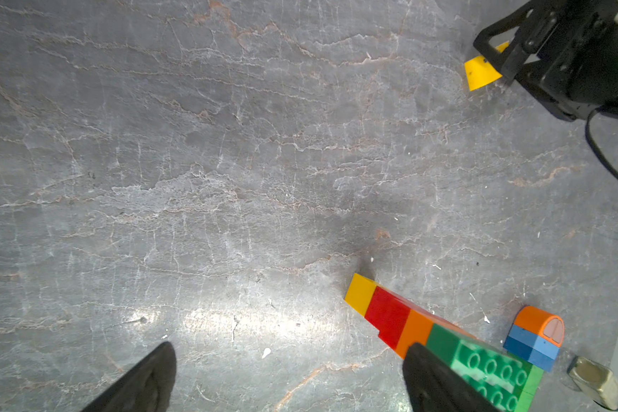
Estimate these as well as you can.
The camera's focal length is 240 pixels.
**Question:** How big is the gap between the gripper tips and the yellow brick at pixel (361, 289)? Round it.
**Answer:** around 17 cm

